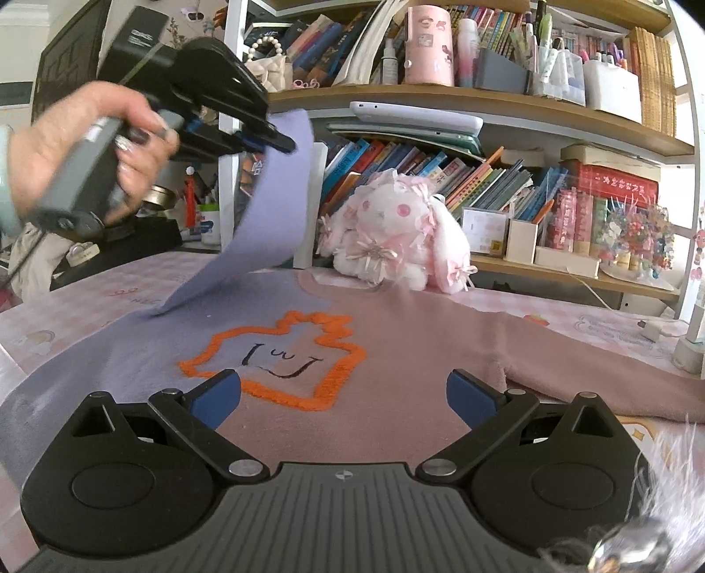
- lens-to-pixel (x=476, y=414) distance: 0.10 m
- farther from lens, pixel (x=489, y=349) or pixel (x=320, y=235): pixel (x=320, y=235)
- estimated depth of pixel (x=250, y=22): 0.51 m
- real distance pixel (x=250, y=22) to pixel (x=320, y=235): 0.51 m
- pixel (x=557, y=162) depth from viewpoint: 0.56 m
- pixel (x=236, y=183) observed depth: 0.60 m
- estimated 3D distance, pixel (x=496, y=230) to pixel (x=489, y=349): 0.31 m
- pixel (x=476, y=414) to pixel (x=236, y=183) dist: 0.62 m
